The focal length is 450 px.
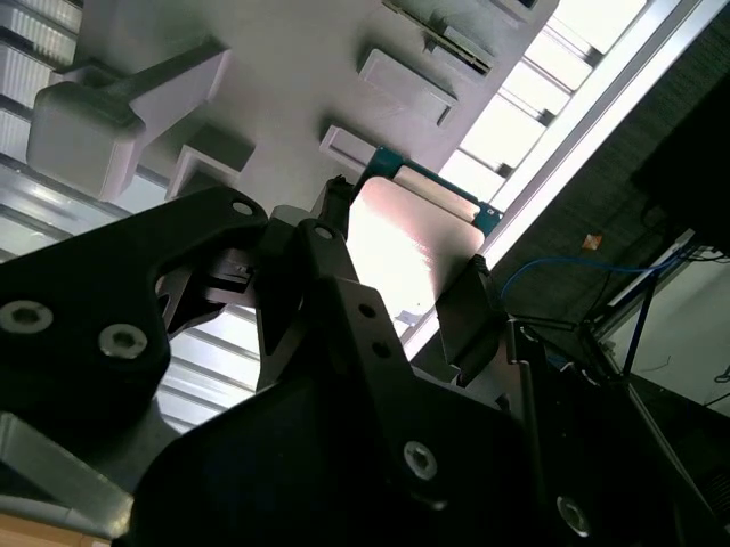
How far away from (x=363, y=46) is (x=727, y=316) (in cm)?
138.9

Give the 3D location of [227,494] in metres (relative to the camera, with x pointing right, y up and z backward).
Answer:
(-0.018, -0.029, -0.058)

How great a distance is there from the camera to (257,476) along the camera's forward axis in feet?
0.20

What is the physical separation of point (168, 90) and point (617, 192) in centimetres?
122.1

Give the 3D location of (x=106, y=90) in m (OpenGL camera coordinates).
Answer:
(-0.085, 0.060, -0.148)

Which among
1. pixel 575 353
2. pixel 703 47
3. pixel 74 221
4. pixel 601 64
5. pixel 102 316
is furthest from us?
pixel 575 353

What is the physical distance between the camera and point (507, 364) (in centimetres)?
11.0

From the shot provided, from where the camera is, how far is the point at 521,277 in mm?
1310

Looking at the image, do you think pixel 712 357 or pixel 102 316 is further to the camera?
pixel 712 357

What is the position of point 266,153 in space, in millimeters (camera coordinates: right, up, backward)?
(-60, 72, -280)

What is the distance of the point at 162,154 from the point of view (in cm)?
28.2

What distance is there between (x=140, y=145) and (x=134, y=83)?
1.25 inches

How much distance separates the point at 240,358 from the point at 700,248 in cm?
112.0

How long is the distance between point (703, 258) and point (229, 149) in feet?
3.85

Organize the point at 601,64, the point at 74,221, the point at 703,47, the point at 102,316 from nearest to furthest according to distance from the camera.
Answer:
the point at 102,316
the point at 601,64
the point at 74,221
the point at 703,47

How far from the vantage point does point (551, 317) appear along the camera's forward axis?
1.38 metres

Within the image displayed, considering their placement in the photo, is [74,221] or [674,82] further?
[674,82]

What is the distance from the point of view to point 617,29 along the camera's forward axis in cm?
24.4

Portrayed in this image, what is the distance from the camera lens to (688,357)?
129.3 centimetres

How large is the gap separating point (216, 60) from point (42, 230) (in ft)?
0.63

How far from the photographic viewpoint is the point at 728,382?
4.441 feet

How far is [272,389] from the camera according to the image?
77 mm

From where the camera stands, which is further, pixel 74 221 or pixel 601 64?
pixel 74 221
